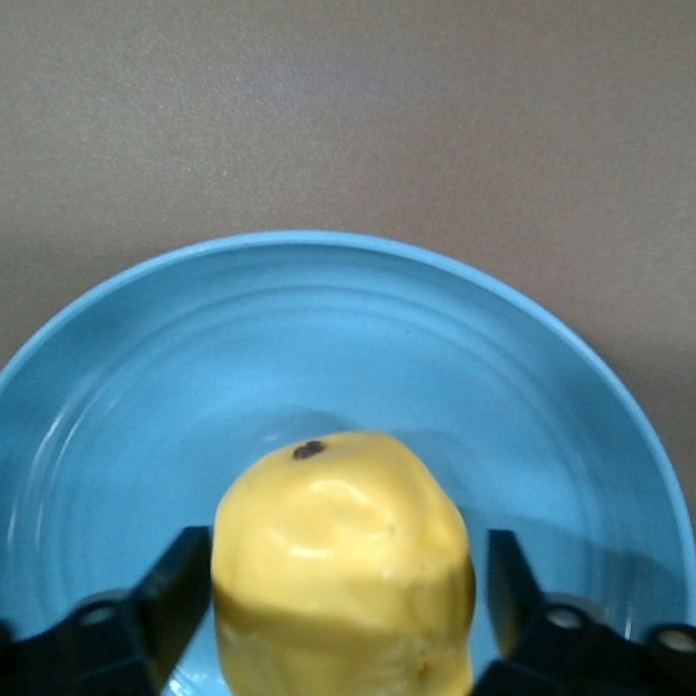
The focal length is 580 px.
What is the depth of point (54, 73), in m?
0.154
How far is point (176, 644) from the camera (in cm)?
12.9
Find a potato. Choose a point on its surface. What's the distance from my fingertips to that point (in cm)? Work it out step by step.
Where the fingertips would meet: pixel (354, 551), depth ≈ 16.4 cm
Potato: pixel (344, 548), depth ≈ 11.8 cm
Ahead = object depth - fingertip depth = 11.8 - 16.4 = -4.6 cm
Right of the fingertips ≈ 0.1 cm
Down from the fingertips ≈ -1.7 cm
Total distance = √(ahead² + right² + down²) = √((-4.6)² + 0.1² + (-1.7)²) = 4.9 cm
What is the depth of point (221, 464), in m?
0.160
